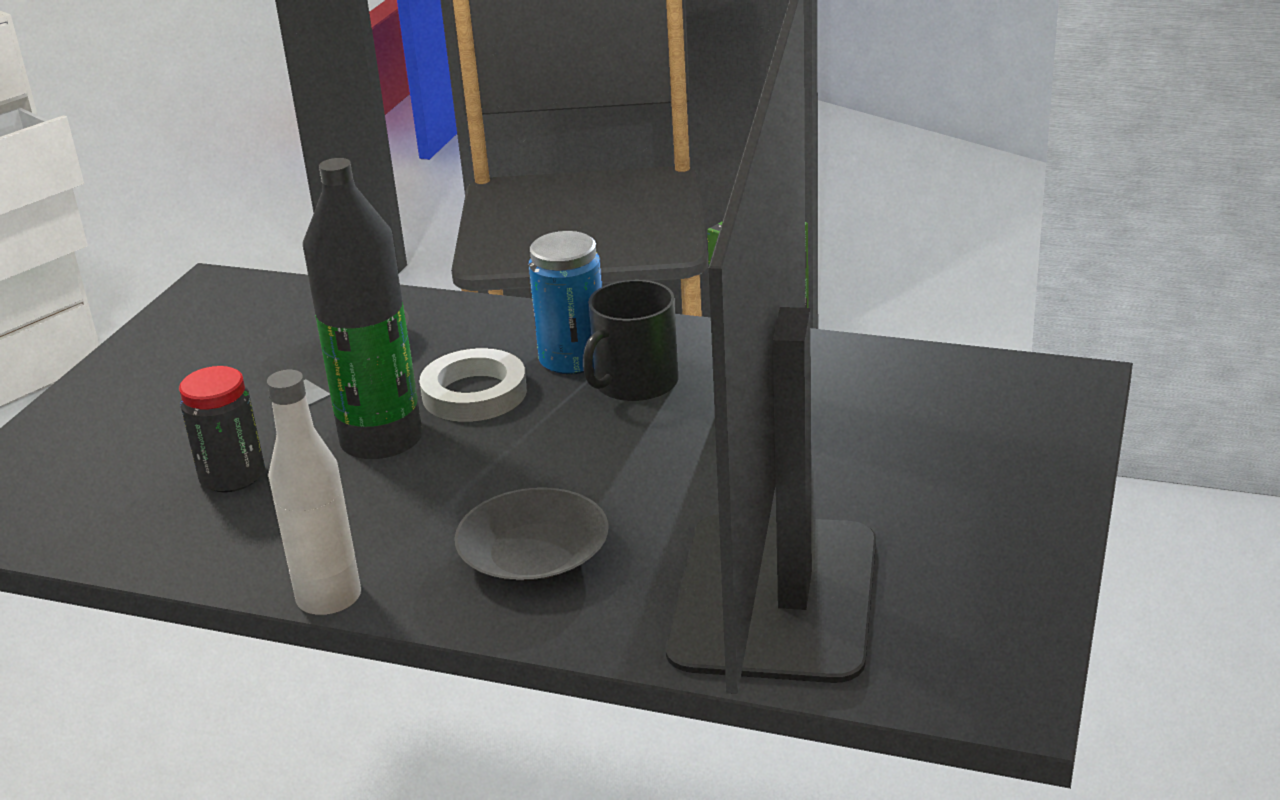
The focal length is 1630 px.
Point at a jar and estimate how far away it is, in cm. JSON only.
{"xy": [563, 297], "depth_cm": 175.1}
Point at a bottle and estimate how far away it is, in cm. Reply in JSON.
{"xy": [310, 504], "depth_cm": 140.8}
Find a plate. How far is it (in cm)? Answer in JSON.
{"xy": [531, 533], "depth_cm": 155.0}
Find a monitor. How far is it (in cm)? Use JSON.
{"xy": [769, 435], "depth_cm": 130.3}
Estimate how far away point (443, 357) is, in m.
1.81
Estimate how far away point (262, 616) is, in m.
1.47
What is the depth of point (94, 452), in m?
1.73
